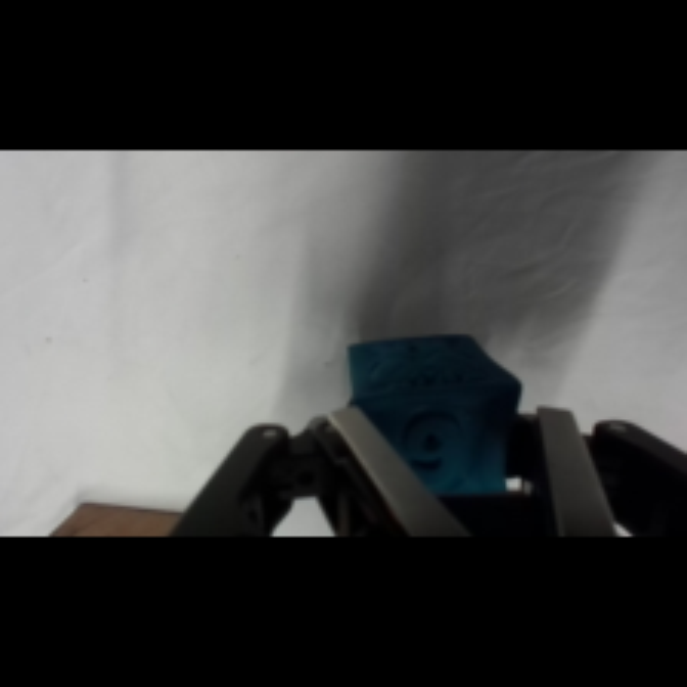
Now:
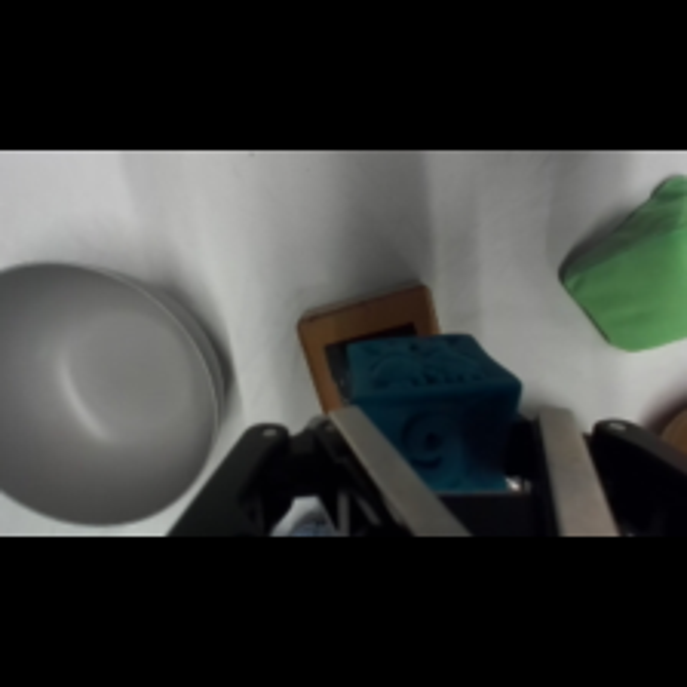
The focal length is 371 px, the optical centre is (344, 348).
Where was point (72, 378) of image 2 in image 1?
out of view
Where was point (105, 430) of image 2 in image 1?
out of view
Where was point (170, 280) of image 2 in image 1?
out of view
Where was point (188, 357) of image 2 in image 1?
out of view
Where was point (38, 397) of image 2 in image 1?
out of view
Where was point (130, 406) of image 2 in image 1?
out of view
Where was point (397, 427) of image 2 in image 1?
moved
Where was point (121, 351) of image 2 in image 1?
out of view
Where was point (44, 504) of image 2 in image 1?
out of view
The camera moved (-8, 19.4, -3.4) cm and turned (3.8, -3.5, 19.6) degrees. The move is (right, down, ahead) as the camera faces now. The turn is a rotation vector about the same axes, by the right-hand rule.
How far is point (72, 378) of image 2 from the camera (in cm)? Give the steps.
Match in image 1: out of view, so can't triangulate
Estimated depth ≈ 29.0 cm
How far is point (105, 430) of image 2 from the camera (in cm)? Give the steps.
Match in image 1: out of view, so can't triangulate
Estimated depth ≈ 29.9 cm
